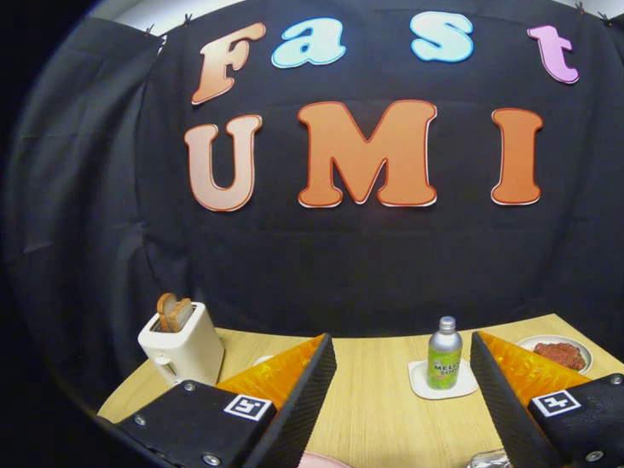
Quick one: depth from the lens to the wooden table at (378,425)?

Around 15.1 in.

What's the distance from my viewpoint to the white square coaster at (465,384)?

Around 16.7 in.

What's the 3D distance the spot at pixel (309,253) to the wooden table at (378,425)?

Around 21.8 in.

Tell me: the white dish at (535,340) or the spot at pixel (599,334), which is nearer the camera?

The white dish at (535,340).

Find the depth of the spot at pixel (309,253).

Around 32.1 in.

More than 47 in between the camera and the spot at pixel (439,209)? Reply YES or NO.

NO.

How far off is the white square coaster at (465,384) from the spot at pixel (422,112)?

Around 29.6 in.

